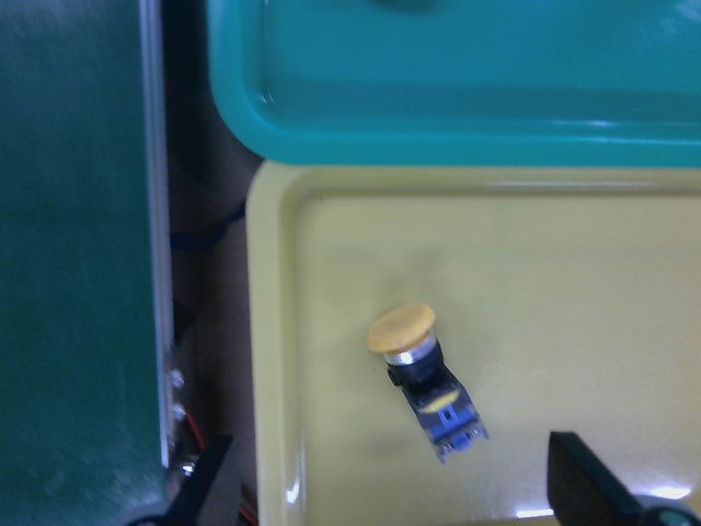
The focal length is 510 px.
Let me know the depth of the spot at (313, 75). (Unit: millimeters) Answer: Somewhere near 250 mm.
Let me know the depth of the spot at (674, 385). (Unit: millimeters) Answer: Somewhere near 309 mm.
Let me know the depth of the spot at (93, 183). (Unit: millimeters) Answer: Somewhere near 179 mm.
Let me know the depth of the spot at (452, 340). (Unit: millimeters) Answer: Somewhere near 286 mm.
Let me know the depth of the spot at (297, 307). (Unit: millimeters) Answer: Somewhere near 270 mm.
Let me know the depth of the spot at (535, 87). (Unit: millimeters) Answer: Somewhere near 266 mm.
